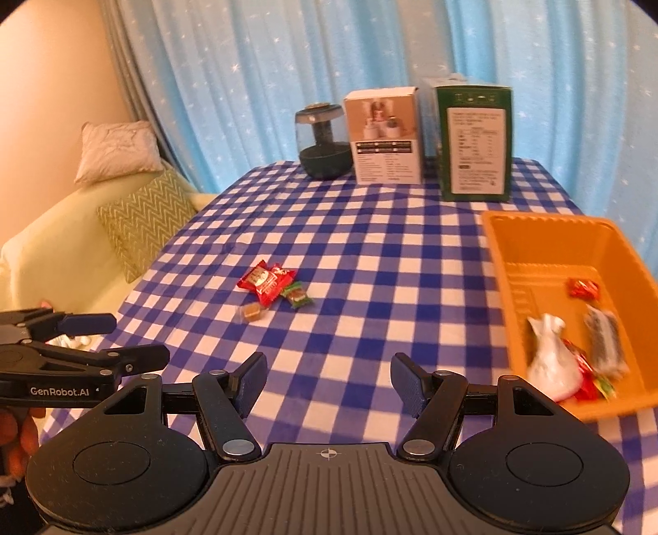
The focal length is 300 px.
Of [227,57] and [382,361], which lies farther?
[227,57]

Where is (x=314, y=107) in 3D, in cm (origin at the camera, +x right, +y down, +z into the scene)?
(-2.7, -38.1, 58.7)

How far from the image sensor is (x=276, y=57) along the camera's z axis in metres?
0.786

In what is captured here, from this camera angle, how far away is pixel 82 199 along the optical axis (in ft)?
3.251

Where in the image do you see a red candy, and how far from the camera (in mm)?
[583,288], 274 mm

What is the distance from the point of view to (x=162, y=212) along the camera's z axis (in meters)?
1.163

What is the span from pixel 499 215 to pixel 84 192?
1.486 metres

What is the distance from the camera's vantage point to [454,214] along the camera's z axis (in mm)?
457

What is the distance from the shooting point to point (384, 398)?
26.5cm

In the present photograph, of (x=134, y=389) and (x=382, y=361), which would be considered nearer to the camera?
(x=134, y=389)

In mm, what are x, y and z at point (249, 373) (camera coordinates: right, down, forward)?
(-27, 31, 102)

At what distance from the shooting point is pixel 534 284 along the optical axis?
1.048ft

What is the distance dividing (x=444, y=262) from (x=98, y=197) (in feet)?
4.507

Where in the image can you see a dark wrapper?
(607, 342)

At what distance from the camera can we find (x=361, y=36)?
25.12 inches

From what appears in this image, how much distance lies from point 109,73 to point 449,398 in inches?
76.35

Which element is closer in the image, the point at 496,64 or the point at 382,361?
the point at 382,361

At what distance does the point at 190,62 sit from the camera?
3.094ft

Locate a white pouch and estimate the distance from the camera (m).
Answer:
[548, 362], 0.215 m

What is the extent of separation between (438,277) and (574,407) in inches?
9.04
